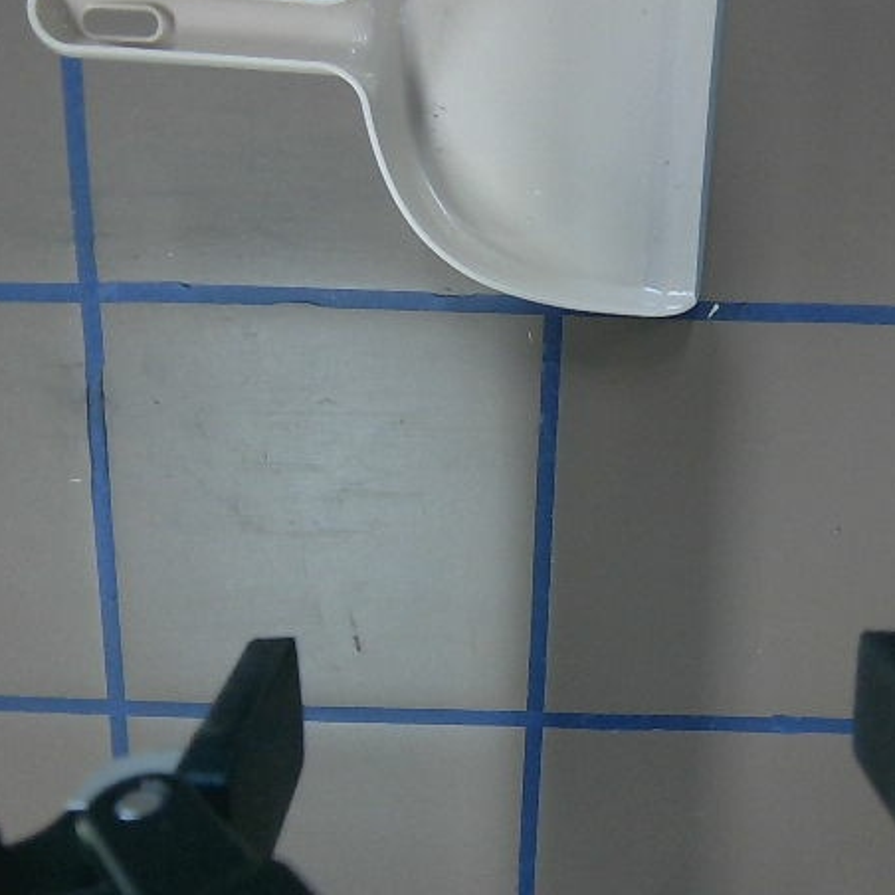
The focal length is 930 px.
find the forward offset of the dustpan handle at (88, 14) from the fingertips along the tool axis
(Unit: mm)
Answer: 245 mm.
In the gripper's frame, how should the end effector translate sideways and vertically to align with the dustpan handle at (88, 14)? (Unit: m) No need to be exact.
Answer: To line the gripper up with the dustpan handle at (88, 14) in its own frame, it should move 0.19 m to the left and 0.15 m up.
